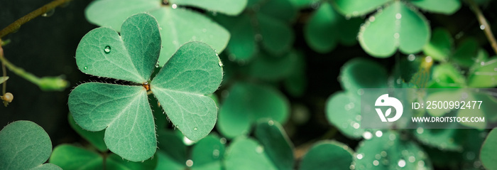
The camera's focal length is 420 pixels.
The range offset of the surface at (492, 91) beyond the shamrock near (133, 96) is 0.024 m.
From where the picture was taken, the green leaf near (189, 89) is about 0.077 m away.
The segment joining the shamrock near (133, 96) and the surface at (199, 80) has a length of 0.013 m.
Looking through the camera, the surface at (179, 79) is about 0.077 m away.
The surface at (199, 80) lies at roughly 0.076 m from the camera.
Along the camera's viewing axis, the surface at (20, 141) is 0.073 m out.
